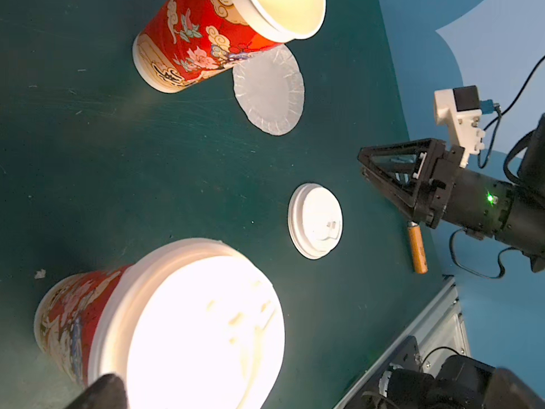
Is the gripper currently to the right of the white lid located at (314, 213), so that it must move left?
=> No.
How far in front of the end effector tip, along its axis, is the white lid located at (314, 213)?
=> 33.0 centimeters.
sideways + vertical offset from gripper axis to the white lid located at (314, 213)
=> Right: 1.1 centimeters, down: 18.0 centimeters.
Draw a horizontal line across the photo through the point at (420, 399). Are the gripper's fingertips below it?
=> No.
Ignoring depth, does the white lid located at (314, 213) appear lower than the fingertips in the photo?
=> No.
